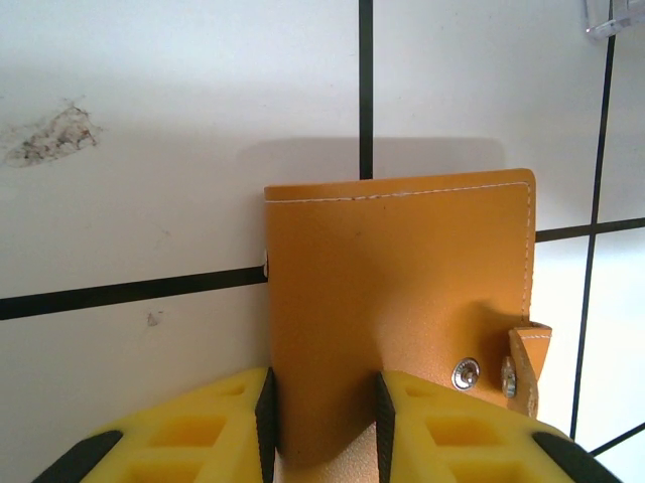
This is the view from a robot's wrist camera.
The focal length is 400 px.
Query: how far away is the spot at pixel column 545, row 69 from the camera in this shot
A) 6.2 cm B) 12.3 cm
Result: B
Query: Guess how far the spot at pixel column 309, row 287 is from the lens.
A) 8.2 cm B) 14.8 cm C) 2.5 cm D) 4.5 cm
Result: A
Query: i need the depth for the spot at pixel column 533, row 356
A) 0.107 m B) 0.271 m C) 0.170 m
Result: A
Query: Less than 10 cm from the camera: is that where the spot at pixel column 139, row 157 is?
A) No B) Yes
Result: B
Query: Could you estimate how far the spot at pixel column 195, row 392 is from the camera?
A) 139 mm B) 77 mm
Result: B
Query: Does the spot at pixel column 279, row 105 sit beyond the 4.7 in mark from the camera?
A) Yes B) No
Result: B
